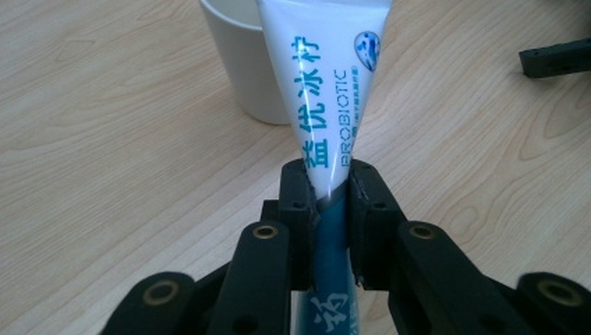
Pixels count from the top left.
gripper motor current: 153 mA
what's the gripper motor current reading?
The gripper motor current is 153 mA.
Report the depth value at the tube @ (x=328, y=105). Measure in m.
0.087 meters or so.
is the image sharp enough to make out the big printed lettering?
Yes, the large lettering is readable, though the image is a bit soft and grainy.
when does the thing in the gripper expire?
Can't tell from this photo.
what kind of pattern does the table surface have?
It has a light wood grain pattern.
